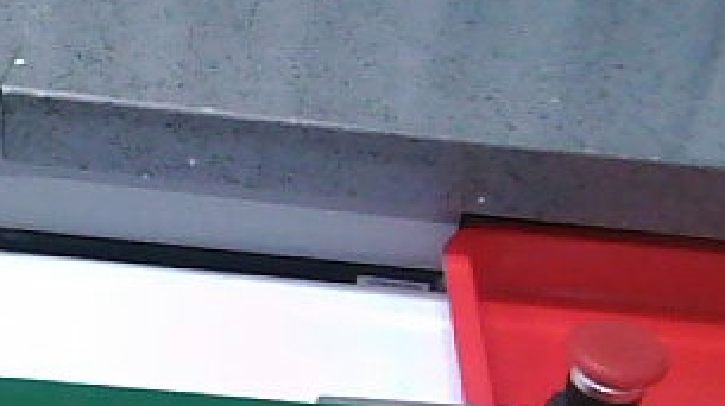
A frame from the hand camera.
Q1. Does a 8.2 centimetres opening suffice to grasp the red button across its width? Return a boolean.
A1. true

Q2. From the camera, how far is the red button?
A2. approximately 45 centimetres

